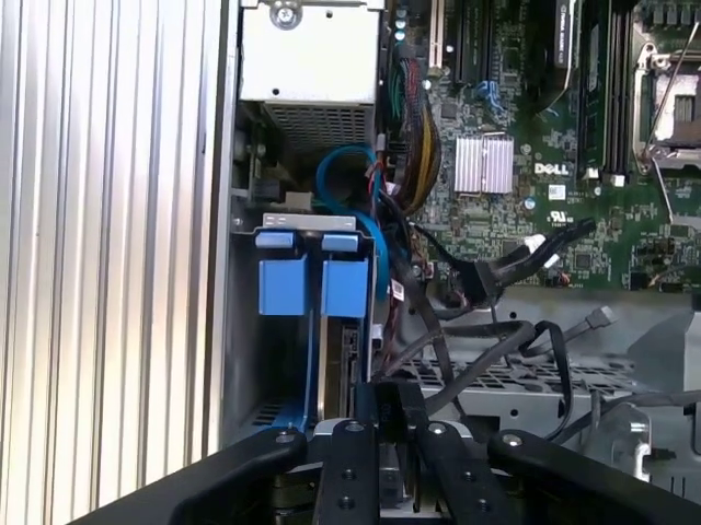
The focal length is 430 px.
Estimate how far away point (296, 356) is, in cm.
33.4
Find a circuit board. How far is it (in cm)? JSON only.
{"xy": [636, 243], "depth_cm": 33.3}
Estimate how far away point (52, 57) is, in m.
0.37
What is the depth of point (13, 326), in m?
0.37
